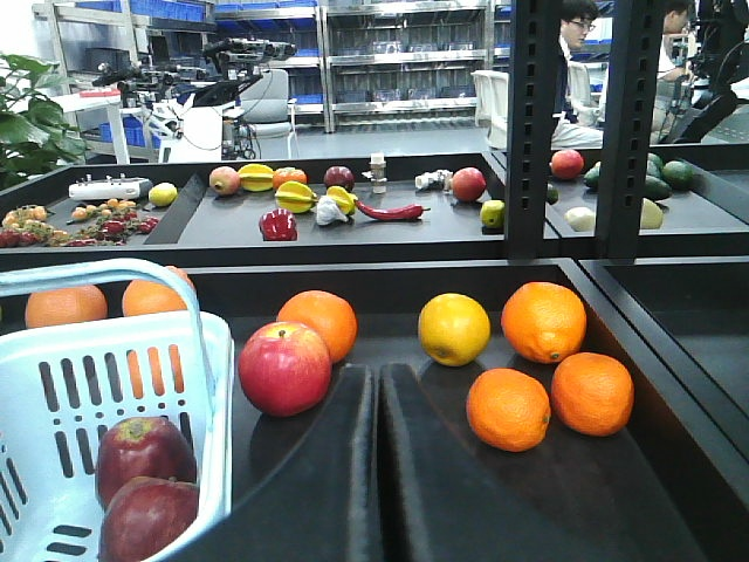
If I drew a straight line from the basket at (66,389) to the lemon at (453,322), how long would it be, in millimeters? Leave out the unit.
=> 388
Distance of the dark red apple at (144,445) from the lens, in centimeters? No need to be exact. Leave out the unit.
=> 45
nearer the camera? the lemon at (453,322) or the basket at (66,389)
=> basket
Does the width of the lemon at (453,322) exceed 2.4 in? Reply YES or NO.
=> YES
